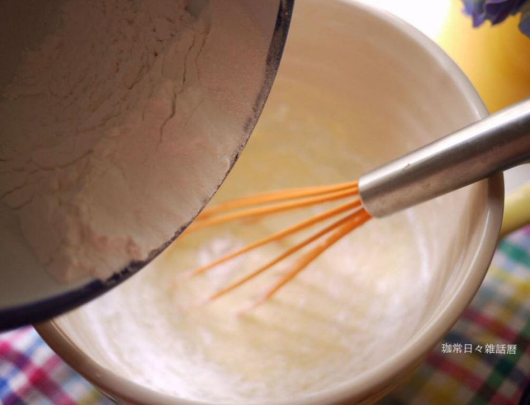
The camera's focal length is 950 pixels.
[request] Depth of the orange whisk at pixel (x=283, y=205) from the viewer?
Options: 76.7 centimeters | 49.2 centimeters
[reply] 49.2 centimeters
